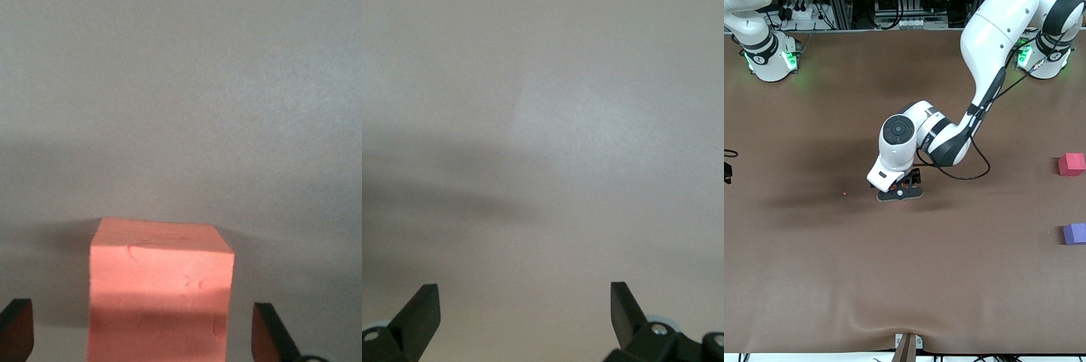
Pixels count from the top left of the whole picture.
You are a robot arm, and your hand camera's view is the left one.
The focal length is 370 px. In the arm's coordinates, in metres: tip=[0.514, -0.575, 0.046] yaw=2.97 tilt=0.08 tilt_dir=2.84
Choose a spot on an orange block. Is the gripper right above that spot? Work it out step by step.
Orange block: at (159, 304)
Going straight down, the gripper lands at: (143, 323)
Error right in the picture ≈ 0.006 m
Error up in the picture ≈ 0.015 m
Picture right, in the arm's axes = (cos(yaw), sin(yaw)) = (cos(2.97), sin(2.97)) = (-0.985, 0.171)
Picture up, in the arm's axes = (-sin(yaw), cos(yaw)) = (-0.171, -0.985)
Move = error right × picture right + error up × picture up = 0.006 × (-0.985, 0.171) + 0.015 × (-0.171, -0.985) = (-0.008, -0.014) m
Target = tip + move = (0.514, -0.575) + (-0.008, -0.014) = (0.506, -0.589) m
Distance to move = √((-0.008)² + (-0.014)²) = 0.016 m
Lined up (within 0.02 m)? 0.016 < 0.02, so yes
